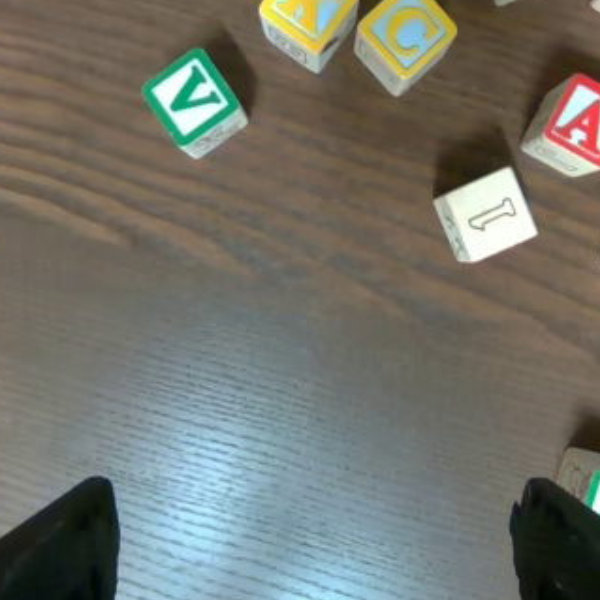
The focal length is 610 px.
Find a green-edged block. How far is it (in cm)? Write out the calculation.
Location: (187, 93)
Edges: (163, 125), (227, 83)
Span in the image = sqrt((227 - 163)^2 + (125 - 83)^2) = 77 px
True span: about 3.1 cm
Distance from the camera = focal length * true span / span in the image = 610 * 3.1 / 77 = 24.6 cm
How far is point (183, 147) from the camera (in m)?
0.250
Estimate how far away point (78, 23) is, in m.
0.273
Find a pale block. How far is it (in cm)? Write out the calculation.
Location: (484, 213)
Edges: (471, 182), (500, 251)
Span in the image = sqrt((500 - 471)^2 + (251 - 182)^2) = 75 px
True span: about 3.0 cm
Distance from the camera = focal length * true span / span in the image = 610 * 3.0 / 75 = 24.4 cm
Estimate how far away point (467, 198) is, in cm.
24.6
